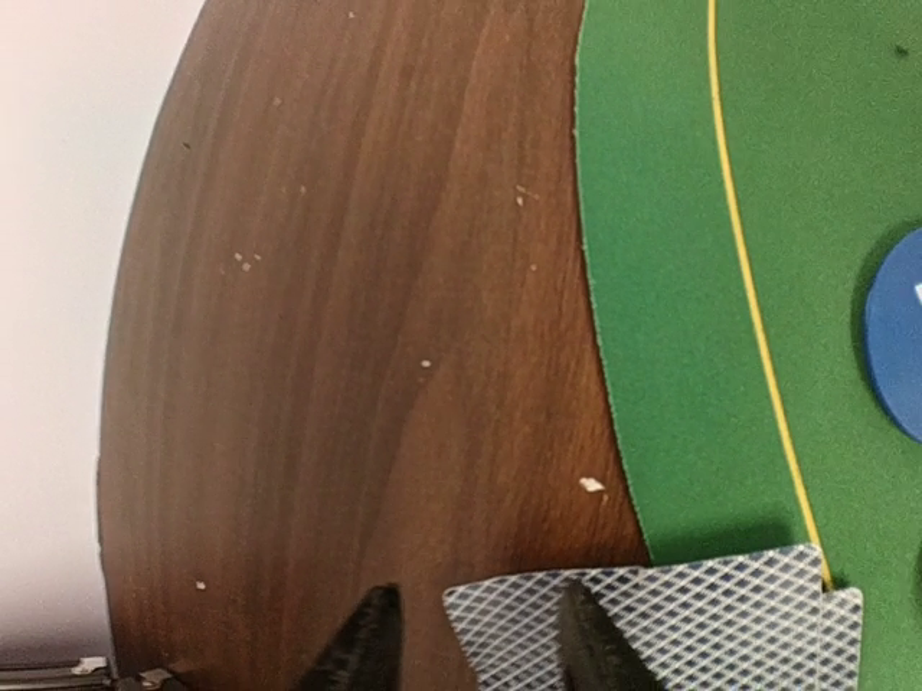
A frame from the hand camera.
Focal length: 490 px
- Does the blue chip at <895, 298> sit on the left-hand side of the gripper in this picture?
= no
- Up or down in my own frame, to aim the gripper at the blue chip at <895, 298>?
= up
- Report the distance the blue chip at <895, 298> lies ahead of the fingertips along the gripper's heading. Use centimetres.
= 1.0
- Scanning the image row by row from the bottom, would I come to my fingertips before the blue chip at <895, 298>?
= yes
